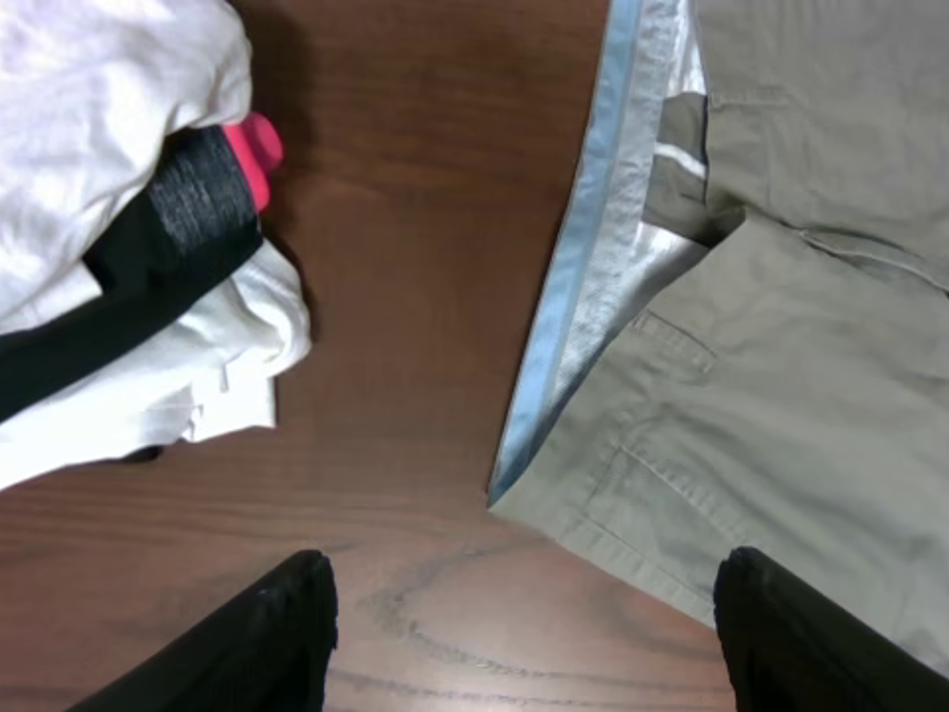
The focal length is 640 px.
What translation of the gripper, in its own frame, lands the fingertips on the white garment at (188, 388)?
Left: 15.6 centimetres; down: 7.1 centimetres; forward: 18.6 centimetres
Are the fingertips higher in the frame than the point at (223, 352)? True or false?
False
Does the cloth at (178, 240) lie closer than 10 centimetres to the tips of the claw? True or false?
False
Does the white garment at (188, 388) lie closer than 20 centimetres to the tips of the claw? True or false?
False
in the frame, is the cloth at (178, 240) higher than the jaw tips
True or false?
True
